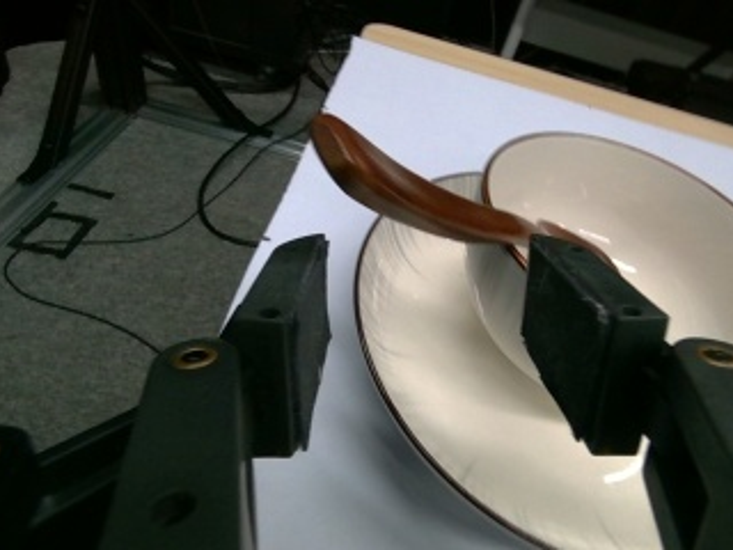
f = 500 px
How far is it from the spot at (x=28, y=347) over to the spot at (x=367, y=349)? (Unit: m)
0.926 m
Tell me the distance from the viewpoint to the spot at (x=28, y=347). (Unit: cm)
87.7 cm
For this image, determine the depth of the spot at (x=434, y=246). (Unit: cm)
22.8 cm
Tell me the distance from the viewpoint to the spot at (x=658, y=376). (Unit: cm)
7.4 cm
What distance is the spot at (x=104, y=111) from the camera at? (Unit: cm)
135.2 cm
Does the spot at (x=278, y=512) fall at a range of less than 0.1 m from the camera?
No
